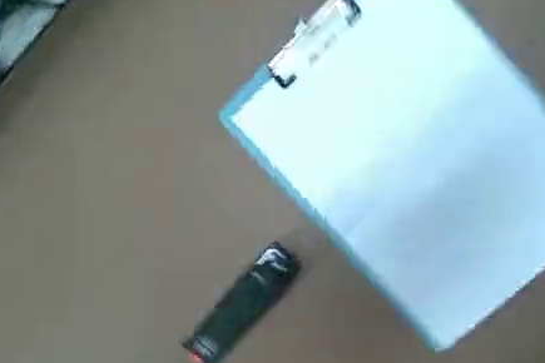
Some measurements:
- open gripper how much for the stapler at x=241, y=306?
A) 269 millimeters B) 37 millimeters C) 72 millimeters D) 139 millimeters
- B
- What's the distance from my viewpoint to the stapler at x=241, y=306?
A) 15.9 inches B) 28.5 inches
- A
